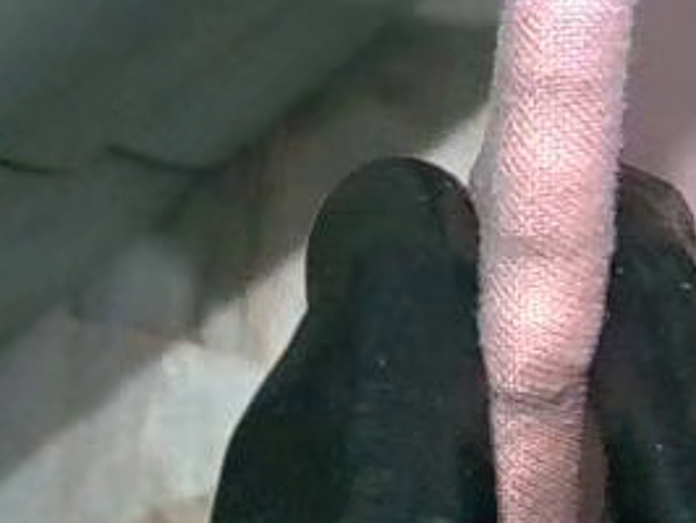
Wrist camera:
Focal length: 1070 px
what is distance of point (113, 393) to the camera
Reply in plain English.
Looks like 104.5 cm.

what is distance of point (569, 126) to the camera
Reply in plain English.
Looks like 6.4 cm.

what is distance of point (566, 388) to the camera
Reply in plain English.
Looks like 6.8 cm.

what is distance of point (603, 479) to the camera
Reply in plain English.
Looks like 6.5 cm.

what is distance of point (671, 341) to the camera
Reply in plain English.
Looks like 6.4 cm.

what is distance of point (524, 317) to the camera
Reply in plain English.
Looks like 6.7 cm.

